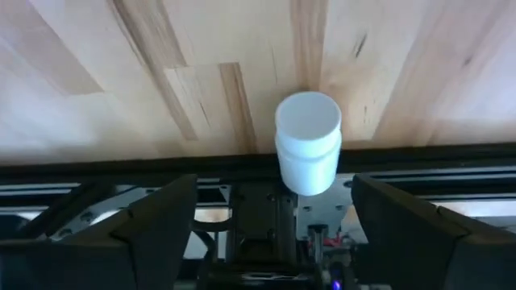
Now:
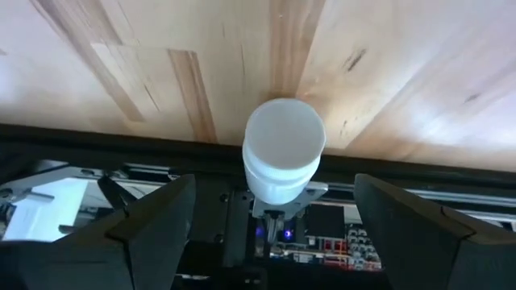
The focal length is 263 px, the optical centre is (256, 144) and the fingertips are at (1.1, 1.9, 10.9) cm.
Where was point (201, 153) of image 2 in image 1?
[245, 162]
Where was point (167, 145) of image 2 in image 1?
[216, 160]
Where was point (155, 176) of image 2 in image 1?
[212, 193]
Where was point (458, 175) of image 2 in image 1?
[488, 150]
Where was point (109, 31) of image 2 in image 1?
[178, 55]
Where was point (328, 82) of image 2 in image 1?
[343, 70]
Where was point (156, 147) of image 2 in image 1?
[207, 163]
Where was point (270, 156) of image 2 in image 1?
[297, 133]
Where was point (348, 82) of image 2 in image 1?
[359, 66]
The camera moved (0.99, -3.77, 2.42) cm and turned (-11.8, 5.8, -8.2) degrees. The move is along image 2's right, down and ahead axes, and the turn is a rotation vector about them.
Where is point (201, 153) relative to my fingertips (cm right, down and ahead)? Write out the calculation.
In image 1: (245, 162)
Lens distortion: small
Without the rotation = (245, 162) rotated by (11.8, -5.8, 8.2) degrees = (219, 104)
Shift in y = 104 − 153 = -49 px
Pixels from centre = 104 − 144 = -40 px
Depth = (focal length × move down − pixels from centre × move ahead) ÷ shift = (263 × (-3.77) − (-40) × 2.42) ÷ (-49) = (-991.51 − (-96.8)) ÷ (-49) = -894.71 ÷ (-49) = 18.3 cm
Right of the camera = (x − centre x) × depth ÷ focal length = (201 − 256) × 18.3 ÷ 263 = -3.8 cm
Down from the camera = (y − centre y) × depth ÷ focal length = (153 − 144) × 18.3 ÷ 263 = 0.6 cm
From the fingertips = (right, down, depth) − fingertips = (-3.8, 0.6, 18.3) − (1.1, 1.9, 10.9) = (-4.9, -1.3, 7.4) cm
Between the fingers? no
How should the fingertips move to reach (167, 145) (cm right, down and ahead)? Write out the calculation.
In image 1: (216, 160)
Lens distortion: small
Without the rotation = (216, 160) rotated by (11.8, -5.8, 8.2) degrees = (190, 97)
Shift in y = 97 − 145 = -48 px
Pixels from centre = 97 − 144 = -47 px
Depth = (focal length × move down − pixels from centre × move ahead) ÷ shift = (263 × (-3.77) − (-47) × 2.42) ÷ (-48) = (-991.51 − (-113.74)) ÷ (-48) = -877.77 ÷ (-48) = 18.3 cm
Right of the camera = (x − centre x) × depth ÷ focal length = (167 − 256) × 18.3 ÷ 263 = -6.2 cm
Down from the camera = (y − centre y) × depth ÷ focal length = (145 − 144) × 18.3 ÷ 263 = 0.1 cm
From the fingertips = (right, down, depth) − fingertips = (-6.2, 0.1, 18.3) − (1.1, 1.9, 10.9) = (-7.3, -1.8, 7.4) cm
Between the fingers? no
